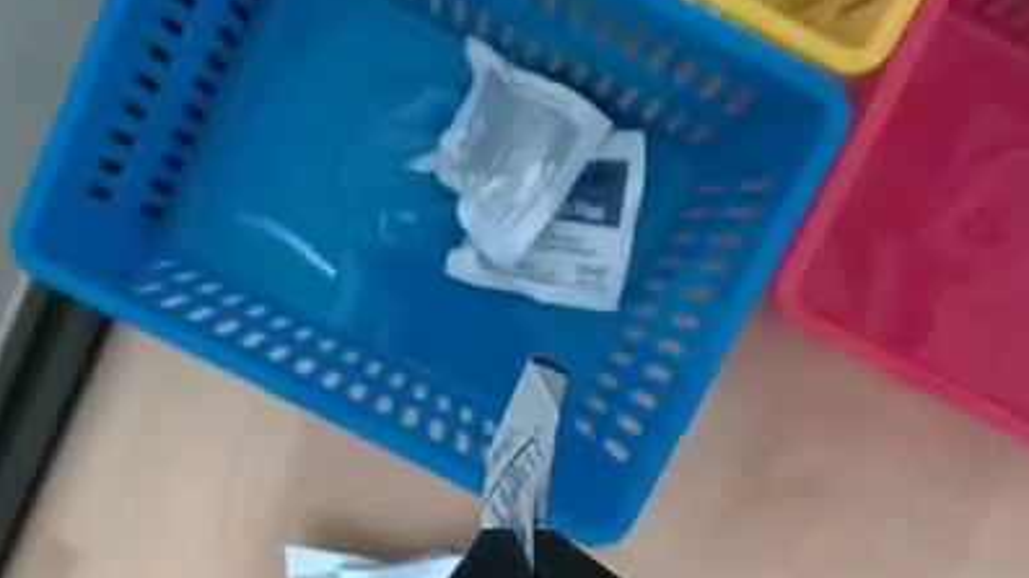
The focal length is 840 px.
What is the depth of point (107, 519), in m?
0.245
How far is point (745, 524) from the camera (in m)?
0.243
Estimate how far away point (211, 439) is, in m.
0.241
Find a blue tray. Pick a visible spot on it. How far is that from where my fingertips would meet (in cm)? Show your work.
Where the fingertips would meet: pixel (514, 559), depth ≈ 11.0 cm
Blue tray: pixel (231, 219), depth ≈ 23.0 cm
Ahead = object depth - fingertip depth = 23.0 - 11.0 = 12.0 cm
Right of the fingertips ≈ -6.6 cm
Down from the fingertips ≈ -7.2 cm
Straight-line distance = sqrt(ahead^2 + right^2 + down^2) = sqrt(12.0^2 + (-6.6)^2 + (-7.2)^2) = 15.5 cm
